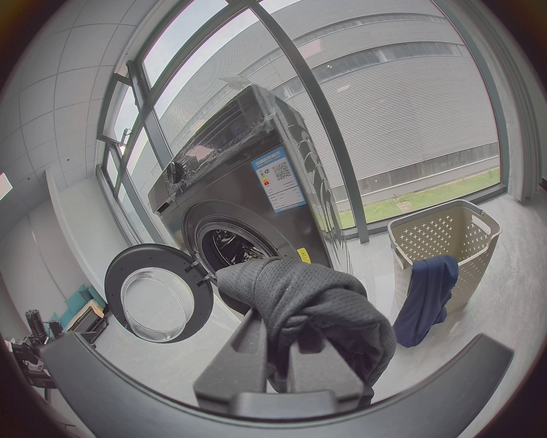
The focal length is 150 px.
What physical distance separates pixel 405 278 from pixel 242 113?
59.0 centimetres

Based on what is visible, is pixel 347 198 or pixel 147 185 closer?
pixel 347 198

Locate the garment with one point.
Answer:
(319, 308)

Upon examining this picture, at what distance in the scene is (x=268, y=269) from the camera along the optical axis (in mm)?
81

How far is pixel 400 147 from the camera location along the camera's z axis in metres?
0.683

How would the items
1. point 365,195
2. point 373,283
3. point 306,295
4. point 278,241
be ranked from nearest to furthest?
point 306,295 < point 278,241 < point 373,283 < point 365,195

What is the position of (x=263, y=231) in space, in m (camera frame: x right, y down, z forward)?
(-0.026, 0.029, 0.340)

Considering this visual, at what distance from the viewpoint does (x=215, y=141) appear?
25.8 centimetres

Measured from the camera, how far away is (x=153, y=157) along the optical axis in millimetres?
1441

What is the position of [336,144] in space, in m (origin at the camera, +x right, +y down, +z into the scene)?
(0.333, -0.397, 0.711)

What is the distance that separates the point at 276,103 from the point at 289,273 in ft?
0.923

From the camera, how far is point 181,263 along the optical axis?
48.0 centimetres

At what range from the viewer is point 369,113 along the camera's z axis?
66.4 centimetres

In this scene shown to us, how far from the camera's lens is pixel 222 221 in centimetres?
38.2

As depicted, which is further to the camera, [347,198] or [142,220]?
[142,220]

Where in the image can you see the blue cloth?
(424, 297)

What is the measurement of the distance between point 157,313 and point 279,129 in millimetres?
723

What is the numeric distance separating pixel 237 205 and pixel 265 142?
0.502ft

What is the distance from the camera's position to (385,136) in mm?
690
